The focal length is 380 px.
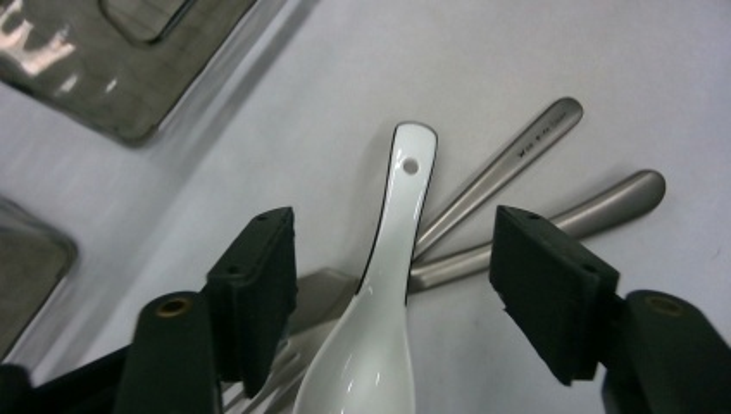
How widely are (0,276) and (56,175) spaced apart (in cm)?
5.3

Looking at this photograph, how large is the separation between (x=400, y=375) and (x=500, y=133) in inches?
4.21

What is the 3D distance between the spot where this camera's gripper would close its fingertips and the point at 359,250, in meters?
0.043

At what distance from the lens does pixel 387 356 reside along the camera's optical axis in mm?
136

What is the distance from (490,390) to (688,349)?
0.101m

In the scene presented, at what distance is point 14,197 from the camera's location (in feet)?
0.520

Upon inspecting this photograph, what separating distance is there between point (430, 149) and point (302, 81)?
2.65 inches

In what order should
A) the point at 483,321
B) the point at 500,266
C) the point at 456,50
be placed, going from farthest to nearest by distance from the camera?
the point at 456,50
the point at 483,321
the point at 500,266

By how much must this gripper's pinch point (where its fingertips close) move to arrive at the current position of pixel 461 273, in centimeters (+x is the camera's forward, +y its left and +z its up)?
(3.2, -2.8, -1.8)

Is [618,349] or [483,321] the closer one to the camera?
[618,349]

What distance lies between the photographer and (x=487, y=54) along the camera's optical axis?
16.9cm

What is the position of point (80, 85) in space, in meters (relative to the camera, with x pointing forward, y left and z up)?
(0.119, 0.092, 0.039)

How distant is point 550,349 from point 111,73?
0.154m

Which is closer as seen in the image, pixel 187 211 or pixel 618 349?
pixel 618 349

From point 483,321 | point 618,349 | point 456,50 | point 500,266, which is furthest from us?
point 456,50

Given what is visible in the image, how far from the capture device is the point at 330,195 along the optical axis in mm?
158

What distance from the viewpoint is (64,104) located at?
4.73 inches

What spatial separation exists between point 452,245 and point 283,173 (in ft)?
0.252

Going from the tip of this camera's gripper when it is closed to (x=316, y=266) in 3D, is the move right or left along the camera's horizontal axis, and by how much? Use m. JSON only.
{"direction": "left", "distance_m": 0.030}

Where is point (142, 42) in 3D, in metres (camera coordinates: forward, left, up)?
(0.131, 0.079, 0.058)

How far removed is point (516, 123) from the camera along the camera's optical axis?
16.3 centimetres

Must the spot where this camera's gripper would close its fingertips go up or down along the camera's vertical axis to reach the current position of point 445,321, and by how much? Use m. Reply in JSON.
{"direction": "down", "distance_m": 0.038}

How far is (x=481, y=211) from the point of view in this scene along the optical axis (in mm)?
156

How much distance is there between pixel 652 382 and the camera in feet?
0.172

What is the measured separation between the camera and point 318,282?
0.140m

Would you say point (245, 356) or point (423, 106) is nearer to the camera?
point (245, 356)

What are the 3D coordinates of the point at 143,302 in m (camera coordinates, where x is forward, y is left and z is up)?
(0.150, 0.089, -0.038)
